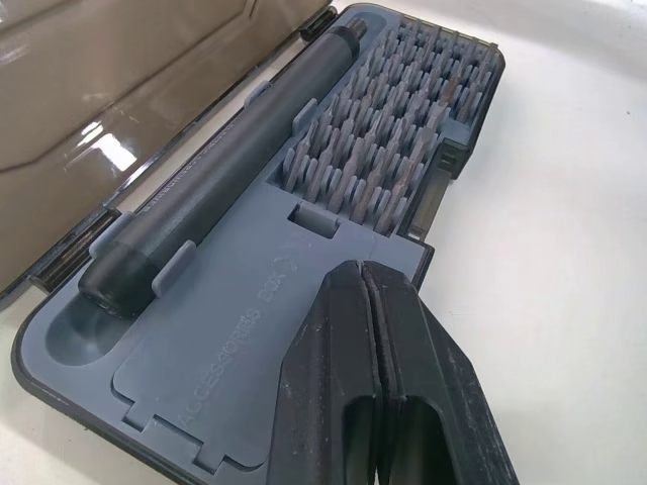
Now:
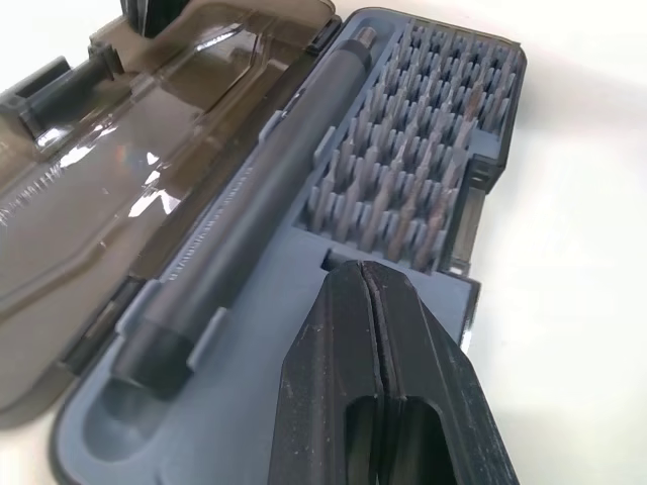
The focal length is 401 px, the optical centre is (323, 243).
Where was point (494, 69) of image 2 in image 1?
[473, 66]
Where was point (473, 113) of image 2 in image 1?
[447, 101]
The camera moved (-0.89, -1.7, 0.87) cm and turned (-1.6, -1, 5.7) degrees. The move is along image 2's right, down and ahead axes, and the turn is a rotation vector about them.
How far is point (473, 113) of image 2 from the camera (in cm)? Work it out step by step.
Match in image 1: (447, 101)
Lens distortion: small
Without the rotation = (447, 101) rotated by (1.6, 1, -5.7) degrees = (441, 75)
Parallax in y = 75 - 113 = -38 px
Pixels from centre = 75 - 243 = -168 px
Depth = (focal length × move down - pixels from centre × move ahead) / parallax = (401 × (-1.7) - (-168) × 0.87) / (-38) = (-681.7 - (-146.16)) / (-38) = -535.54 / (-38) = 14.1 cm
